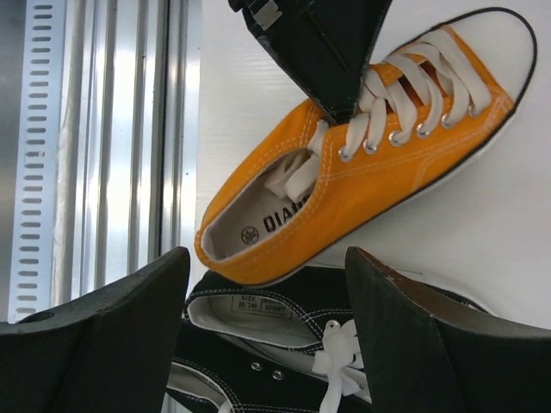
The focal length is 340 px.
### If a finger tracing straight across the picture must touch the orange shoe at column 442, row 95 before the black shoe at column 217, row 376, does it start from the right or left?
right

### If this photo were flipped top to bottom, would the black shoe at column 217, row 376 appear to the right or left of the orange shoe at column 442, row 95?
left

